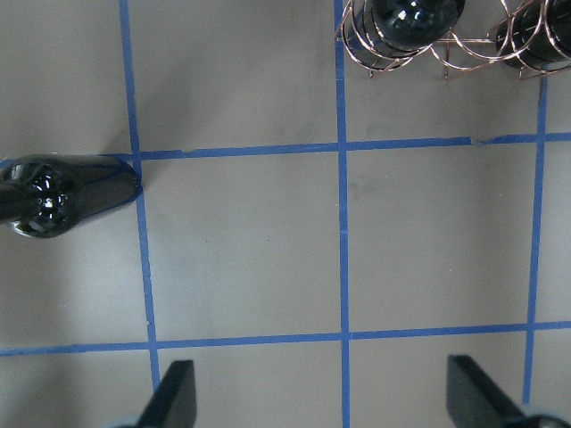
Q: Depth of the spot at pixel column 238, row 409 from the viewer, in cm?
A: The depth is 54.0 cm.
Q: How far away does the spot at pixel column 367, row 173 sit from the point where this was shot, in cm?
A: The spot at pixel column 367, row 173 sits about 49.4 cm away.
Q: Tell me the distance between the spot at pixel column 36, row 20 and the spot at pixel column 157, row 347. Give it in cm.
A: About 41.2 cm.
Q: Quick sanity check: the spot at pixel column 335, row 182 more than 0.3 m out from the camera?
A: yes
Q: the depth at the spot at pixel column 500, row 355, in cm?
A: Depth: 53.2 cm.
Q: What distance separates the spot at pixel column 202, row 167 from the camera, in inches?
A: 19.3 in or so.
